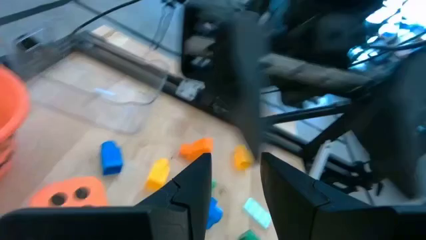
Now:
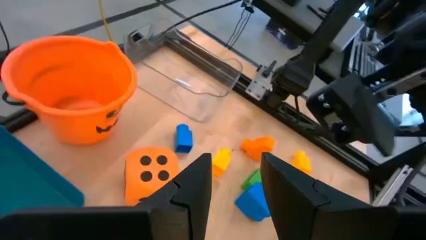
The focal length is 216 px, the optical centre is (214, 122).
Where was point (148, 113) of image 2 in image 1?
[61, 135]
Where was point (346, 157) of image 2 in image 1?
[281, 142]
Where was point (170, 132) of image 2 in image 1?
[93, 153]
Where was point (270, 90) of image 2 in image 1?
[203, 87]
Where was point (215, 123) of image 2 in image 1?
[148, 132]
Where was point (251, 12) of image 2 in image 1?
[174, 8]
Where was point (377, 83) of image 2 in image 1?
moved
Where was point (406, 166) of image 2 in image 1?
[328, 141]
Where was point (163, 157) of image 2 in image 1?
[83, 188]
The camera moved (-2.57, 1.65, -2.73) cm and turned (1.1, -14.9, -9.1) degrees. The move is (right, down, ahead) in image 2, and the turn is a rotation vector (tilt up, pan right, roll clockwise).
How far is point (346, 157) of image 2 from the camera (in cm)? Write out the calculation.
Match in image 1: (281, 142)
Lens distortion: small
Corrected for the turn = (281, 142) rotated by (-1.1, 14.9, 9.1) degrees = (345, 166)
Shift in y = 166 - 157 = 9 px, too small to triangulate
Depth by eye: about 61.7 cm
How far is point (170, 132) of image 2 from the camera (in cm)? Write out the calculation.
Match in image 1: (93, 153)
Lens distortion: small
Corrected for the turn = (93, 153) rotated by (-1.1, 14.9, 9.1) degrees = (155, 140)
Shift in x = 155 - 170 = -15 px
Pixels from centre = 155 - 214 = -59 px
Depth = (focal length * move right - pixels from centre * move ahead) / shift = (216 * (-2.57) - (-59) * (-2.73)) / (-15) = (-555.12 - 161.07) / (-15) = -716.19 / (-15) = 47.7 cm
